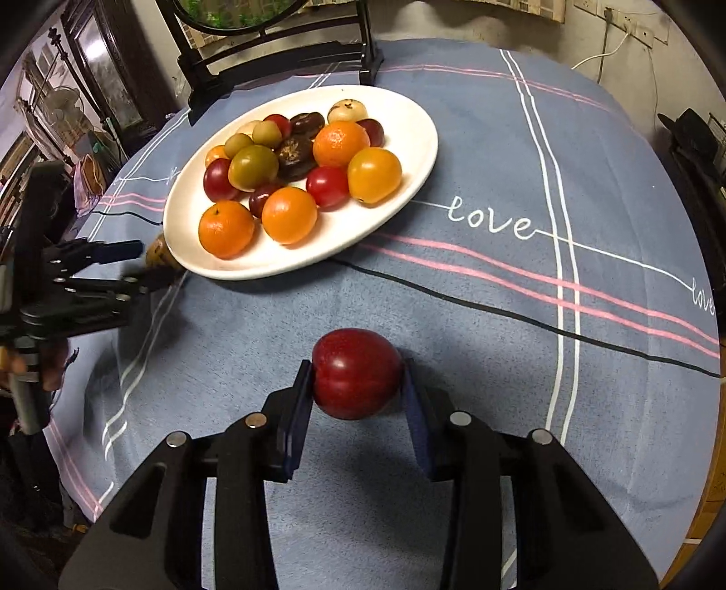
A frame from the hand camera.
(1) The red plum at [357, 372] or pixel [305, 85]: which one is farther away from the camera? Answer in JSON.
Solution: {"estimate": "pixel [305, 85]"}
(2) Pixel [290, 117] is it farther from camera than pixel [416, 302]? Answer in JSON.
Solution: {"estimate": true}
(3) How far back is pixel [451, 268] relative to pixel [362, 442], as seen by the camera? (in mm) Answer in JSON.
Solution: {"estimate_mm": 33}
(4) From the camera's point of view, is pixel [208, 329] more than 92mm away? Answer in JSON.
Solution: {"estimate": true}
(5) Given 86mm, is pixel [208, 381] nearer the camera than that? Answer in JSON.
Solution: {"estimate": false}
